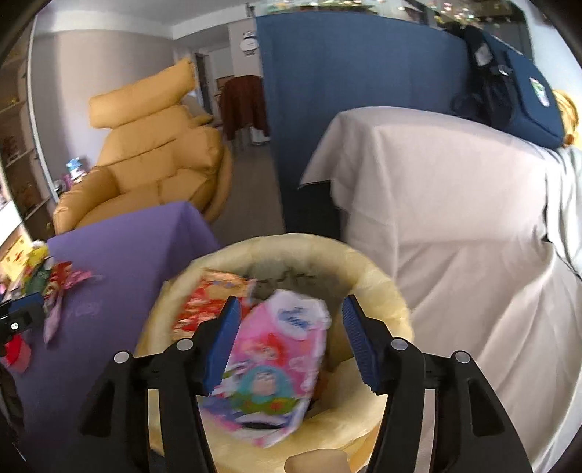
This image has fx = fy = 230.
Quick one: depth of pixel x=236, y=344? A rough figure will do. Tell me briefly.
Its depth is about 14 cm.

Quick one: depth of the yellow-lined bin at x=386, y=298? A rough figure will do. Tell me briefly.
Its depth is about 18 cm.

Quick one: depth of pixel x=294, y=403? A rough figure will do. Tell me briefly.
Its depth is about 11 cm.

Quick one: depth of pixel x=223, y=126? A rough figure will do. Tell me briefly.
Its depth is about 192 cm.

